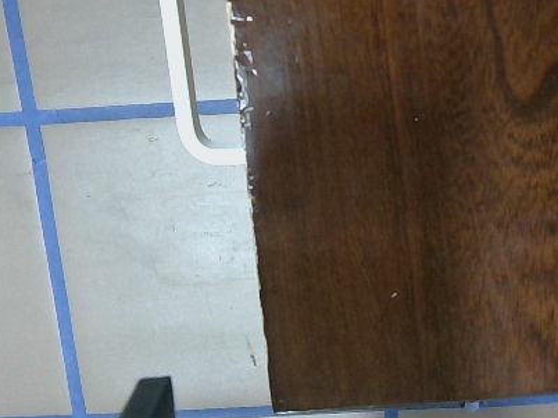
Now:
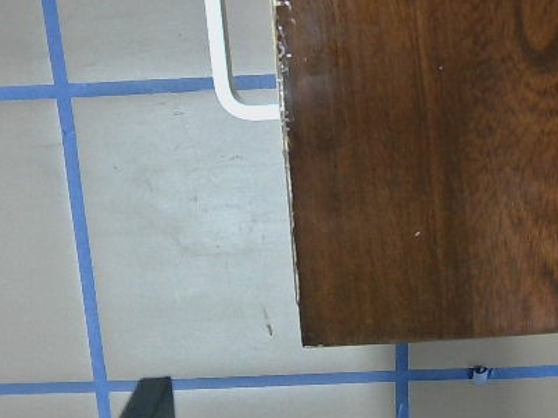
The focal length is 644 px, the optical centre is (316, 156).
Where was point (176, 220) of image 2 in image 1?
[154, 249]
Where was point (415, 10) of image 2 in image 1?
[387, 58]
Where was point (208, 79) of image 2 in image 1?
hidden
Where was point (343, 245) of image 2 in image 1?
[315, 307]
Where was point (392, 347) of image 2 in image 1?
hidden
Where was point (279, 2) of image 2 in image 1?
[238, 51]
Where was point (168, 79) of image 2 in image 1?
[142, 105]
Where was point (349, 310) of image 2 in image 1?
[322, 375]
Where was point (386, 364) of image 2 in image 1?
hidden
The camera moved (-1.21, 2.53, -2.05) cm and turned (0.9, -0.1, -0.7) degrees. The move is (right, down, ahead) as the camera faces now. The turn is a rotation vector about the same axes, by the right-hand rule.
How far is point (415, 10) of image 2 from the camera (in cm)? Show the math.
In image 1: (387, 58)
Lens distortion: small
Corrected for the turn = (387, 58) rotated by (-0.9, 0.1, 0.7) degrees = (389, 69)
Parallax in y = 69 - 10 = 59 px
Pixels from centre = 69 - 156 = -87 px
Depth = (focal length * move down - pixels from centre * move ahead) / parallax = (644 * 2.53 - (-87) * (-2.05)) / 59 = (1629.32 - 178.35) / 59 = 1450.97 / 59 = 24.6 cm
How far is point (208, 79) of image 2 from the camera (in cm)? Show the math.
In image 1: hidden, so can't triangulate
Depth by eye: about 45.9 cm
